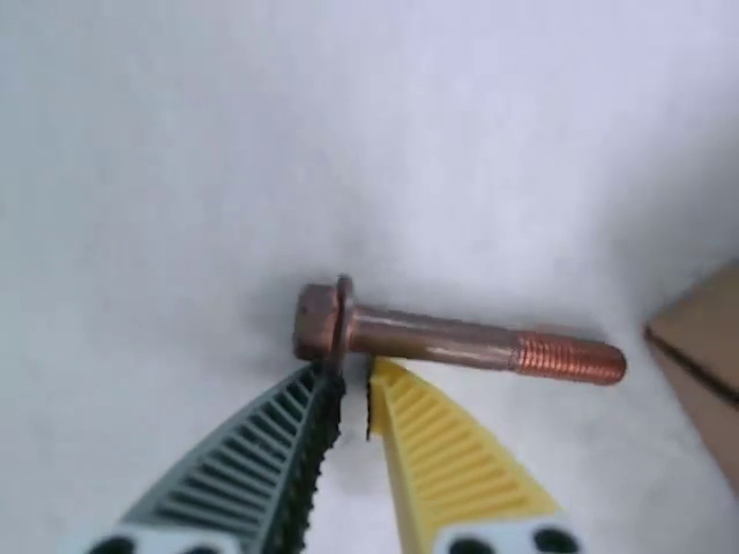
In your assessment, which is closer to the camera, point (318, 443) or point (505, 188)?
point (318, 443)

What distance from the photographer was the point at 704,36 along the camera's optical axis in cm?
12.4

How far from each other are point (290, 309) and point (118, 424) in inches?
2.30

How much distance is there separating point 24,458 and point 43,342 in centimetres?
3.7

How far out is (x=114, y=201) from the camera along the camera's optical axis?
130mm

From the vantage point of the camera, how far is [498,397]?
0.145 m

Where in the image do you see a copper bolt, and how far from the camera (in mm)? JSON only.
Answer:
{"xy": [449, 341], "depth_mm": 132}

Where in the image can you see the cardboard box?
(704,358)

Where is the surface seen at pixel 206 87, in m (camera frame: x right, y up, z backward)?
(-0.039, 0.045, -0.124)

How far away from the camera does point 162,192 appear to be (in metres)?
0.130

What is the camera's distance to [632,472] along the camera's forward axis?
15.3 cm

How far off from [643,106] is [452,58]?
0.160 feet

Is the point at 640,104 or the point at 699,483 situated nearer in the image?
the point at 640,104

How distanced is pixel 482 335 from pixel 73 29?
0.121 meters

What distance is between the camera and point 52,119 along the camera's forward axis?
12.4cm

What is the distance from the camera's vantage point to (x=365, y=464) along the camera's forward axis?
0.148 meters

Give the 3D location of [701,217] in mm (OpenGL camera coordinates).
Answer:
(86, 16, -136)

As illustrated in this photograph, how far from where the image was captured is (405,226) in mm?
134

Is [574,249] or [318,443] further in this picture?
[574,249]
